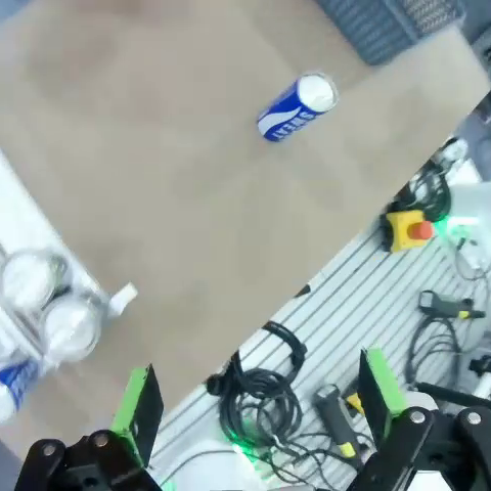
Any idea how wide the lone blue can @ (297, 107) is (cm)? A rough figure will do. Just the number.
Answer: 5
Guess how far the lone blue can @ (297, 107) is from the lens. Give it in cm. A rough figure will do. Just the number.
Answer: 40
